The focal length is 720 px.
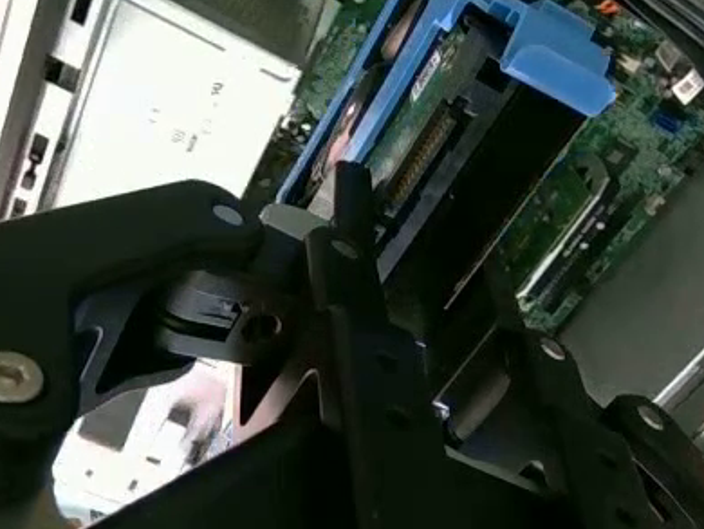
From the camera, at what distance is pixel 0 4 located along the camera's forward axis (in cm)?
43.5

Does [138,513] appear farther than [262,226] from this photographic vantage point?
No

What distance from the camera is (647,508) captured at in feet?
0.289

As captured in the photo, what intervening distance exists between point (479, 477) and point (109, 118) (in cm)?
26.3

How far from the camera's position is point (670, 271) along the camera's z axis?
42.7cm

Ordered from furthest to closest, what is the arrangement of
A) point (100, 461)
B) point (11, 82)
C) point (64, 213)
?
point (100, 461) → point (11, 82) → point (64, 213)

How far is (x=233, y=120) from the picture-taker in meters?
0.305

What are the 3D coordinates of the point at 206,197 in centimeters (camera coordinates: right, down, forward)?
(-2.3, -1.0, 11.2)

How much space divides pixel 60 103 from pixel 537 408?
25.3cm

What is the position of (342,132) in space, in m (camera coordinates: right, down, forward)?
(-0.002, -0.031, 0.172)

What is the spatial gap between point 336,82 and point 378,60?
276mm

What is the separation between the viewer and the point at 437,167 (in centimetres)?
13.6

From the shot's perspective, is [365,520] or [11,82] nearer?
[365,520]

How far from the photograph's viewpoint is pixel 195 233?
102 millimetres

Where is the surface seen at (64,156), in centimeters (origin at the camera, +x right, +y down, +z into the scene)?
(-12.6, -4.7, 31.4)

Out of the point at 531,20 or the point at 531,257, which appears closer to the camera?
the point at 531,20

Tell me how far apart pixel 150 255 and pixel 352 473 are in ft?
0.135

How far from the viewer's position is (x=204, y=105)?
30.2 centimetres

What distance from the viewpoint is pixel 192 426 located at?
59.5 centimetres

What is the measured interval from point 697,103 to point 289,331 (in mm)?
401

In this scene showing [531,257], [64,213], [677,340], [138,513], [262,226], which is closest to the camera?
[138,513]

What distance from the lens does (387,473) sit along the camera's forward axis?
0.074m

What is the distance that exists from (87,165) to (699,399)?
0.314 m
